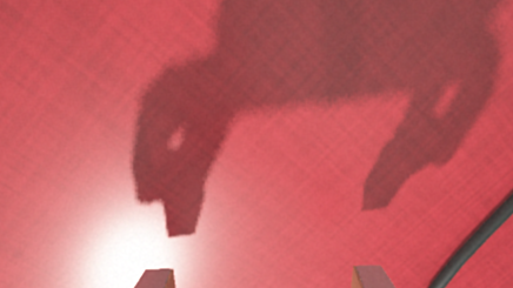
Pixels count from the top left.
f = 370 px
Seen from the gripper's frame, the fingertips reach the point at (x=10, y=120) by moving 3.4 in to the left, 2.3 in up and 0.5 in forward.
The fingertips would draw even with the point at (x=117, y=68) after a forward move of 0.7 in.
From the end effector fingertips to the point at (x=85, y=49) it is 4.0 in.
